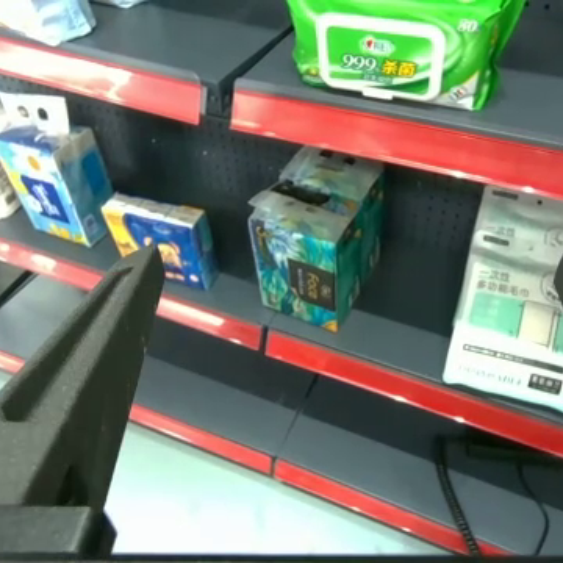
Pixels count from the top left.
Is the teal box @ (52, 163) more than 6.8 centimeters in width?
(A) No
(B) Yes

(B)

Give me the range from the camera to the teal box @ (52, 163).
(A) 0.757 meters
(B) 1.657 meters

(A)

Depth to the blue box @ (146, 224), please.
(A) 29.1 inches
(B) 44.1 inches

(A)

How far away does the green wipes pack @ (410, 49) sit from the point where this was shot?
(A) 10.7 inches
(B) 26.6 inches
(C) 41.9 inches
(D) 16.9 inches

(D)

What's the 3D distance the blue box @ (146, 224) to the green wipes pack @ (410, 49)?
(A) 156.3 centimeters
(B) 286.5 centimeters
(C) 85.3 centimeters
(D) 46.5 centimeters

(D)

